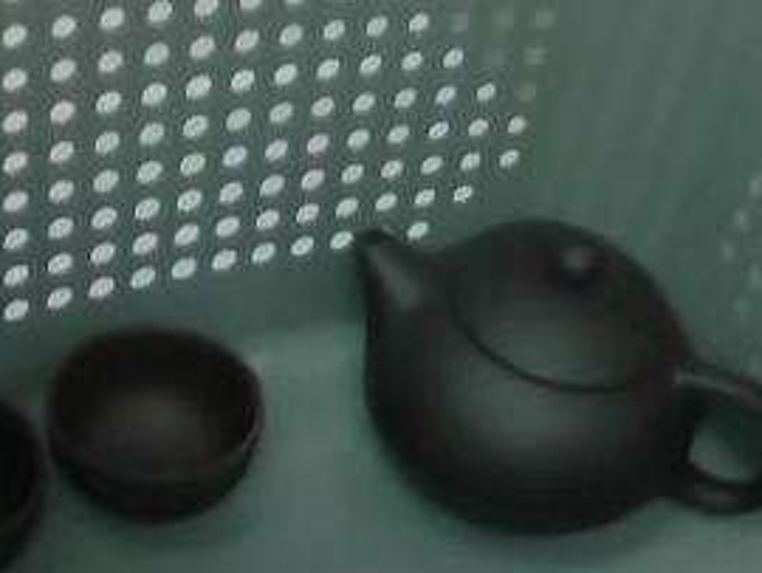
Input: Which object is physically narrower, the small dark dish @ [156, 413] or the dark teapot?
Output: The small dark dish
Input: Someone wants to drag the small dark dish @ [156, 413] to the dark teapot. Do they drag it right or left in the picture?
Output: Right
